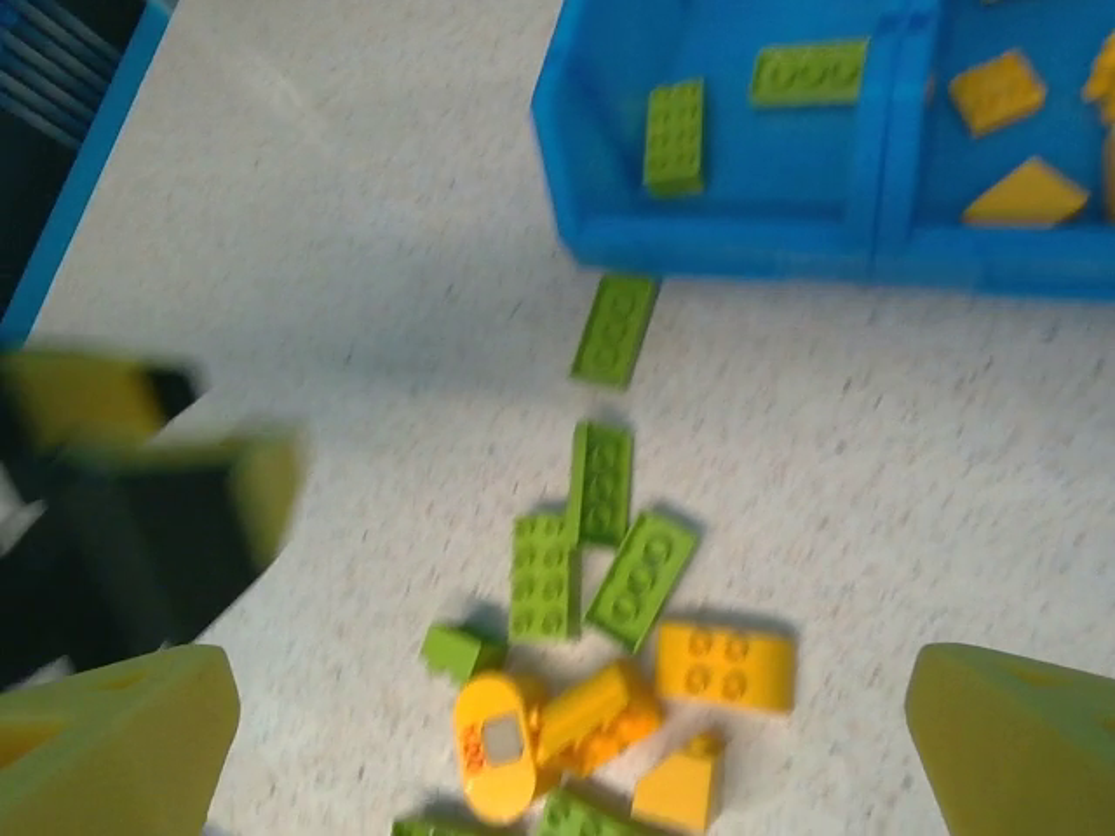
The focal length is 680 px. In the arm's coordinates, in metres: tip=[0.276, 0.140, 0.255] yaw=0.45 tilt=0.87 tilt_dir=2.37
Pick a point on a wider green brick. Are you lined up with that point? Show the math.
Wider green brick: pixel (598, 514)
Spot straight below the gripper: (770, 672)
Error right in the picture ≈ -0.077 m
Error up in the picture ≈ 0.076 m
Picture right, in the arm's axes = (cos(yaw), sin(yaw)) = (cos(0.45), sin(0.45)) = (0.900, 0.435)
Picture up, in the arm's axes = (-sin(yaw), cos(yaw)) = (-0.435, 0.900)
Move = error right × picture right + error up × picture up = -0.077 × (0.900, 0.435) + 0.076 × (-0.435, 0.900) = (-0.102, 0.035) m
Target = tip + move = (0.276, 0.140) + (-0.102, 0.035) = (0.174, 0.175) m
Distance to move = √((-0.102)² + 0.035²) = 0.108 m
Lined up (within 0.02 m)? 0.108 ≥ 0.02, so no
